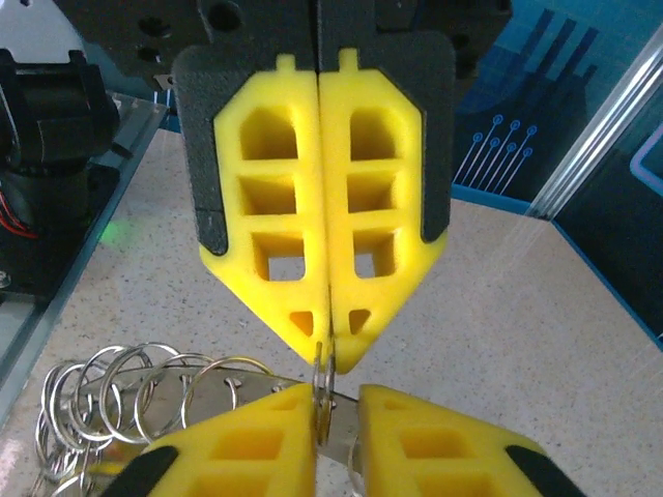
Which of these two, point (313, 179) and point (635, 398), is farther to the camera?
point (635, 398)

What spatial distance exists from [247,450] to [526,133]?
31.46 inches

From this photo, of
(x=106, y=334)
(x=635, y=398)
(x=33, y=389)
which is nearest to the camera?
(x=33, y=389)

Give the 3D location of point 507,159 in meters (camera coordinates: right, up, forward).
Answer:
(0.331, 0.176, 0.767)

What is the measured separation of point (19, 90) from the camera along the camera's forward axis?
26.9 centimetres

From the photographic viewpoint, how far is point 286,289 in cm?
8.4

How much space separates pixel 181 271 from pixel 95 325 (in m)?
0.091

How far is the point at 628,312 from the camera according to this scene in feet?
2.033

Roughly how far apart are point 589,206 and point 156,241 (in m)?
0.746

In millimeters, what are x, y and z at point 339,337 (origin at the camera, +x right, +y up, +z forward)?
(1, -18, 88)

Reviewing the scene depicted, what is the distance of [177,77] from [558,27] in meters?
0.737

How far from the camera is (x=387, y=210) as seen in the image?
83 millimetres

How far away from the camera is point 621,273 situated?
2.190ft

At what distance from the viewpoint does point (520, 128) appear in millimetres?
728

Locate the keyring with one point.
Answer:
(323, 364)

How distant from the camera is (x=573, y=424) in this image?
393mm

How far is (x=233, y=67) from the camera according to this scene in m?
0.075
